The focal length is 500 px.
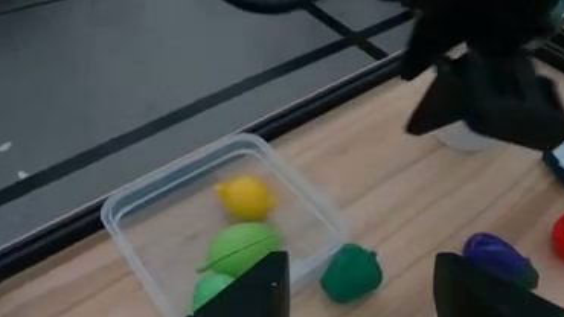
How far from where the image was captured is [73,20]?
2477mm

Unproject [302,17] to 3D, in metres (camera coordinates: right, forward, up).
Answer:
(0.109, 2.502, 0.696)

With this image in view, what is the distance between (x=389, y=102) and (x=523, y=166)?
0.187 m

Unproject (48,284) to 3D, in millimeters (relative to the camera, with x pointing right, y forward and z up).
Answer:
(-219, 471, -119)

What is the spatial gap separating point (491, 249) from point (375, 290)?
4.59 inches

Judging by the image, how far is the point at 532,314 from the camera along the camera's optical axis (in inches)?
2.75

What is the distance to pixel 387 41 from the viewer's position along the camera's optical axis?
7.719ft

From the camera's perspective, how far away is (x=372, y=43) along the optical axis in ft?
7.718

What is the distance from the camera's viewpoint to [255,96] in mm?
2050

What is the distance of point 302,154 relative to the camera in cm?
58.5

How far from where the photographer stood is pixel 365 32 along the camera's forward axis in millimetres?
2417

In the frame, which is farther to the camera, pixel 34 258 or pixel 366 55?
pixel 366 55

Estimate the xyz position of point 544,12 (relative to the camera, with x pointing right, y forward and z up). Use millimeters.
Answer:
(138, 254, 76)

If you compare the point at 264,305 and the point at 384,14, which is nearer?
the point at 264,305

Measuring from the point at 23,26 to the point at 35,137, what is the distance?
827 millimetres

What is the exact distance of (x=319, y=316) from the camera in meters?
0.438

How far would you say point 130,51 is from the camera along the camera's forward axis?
90.55 inches

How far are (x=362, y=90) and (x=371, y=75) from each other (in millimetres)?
27

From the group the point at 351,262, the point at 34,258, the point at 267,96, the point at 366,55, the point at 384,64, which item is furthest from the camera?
the point at 366,55

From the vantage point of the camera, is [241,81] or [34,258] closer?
[34,258]

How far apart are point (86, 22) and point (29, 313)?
2.273m

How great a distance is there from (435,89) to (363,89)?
0.372m

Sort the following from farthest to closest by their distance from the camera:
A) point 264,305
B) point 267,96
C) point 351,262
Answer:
point 267,96 > point 351,262 > point 264,305
